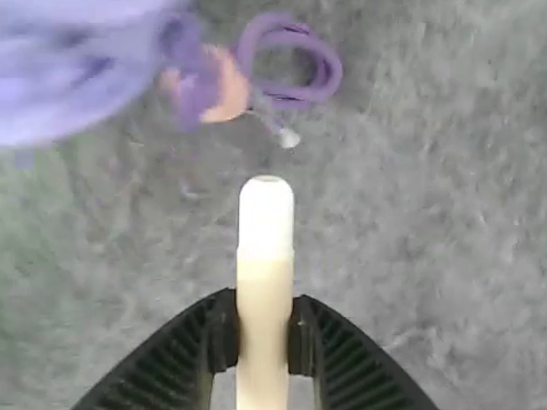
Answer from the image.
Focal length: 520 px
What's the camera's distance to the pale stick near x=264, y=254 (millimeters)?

~114 mm

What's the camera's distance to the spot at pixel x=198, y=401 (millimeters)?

~93 mm

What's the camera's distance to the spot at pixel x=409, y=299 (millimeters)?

~247 mm

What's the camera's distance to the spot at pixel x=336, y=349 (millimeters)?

~110 mm

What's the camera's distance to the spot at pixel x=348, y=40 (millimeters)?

~221 mm

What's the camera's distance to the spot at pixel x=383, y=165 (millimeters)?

~233 mm

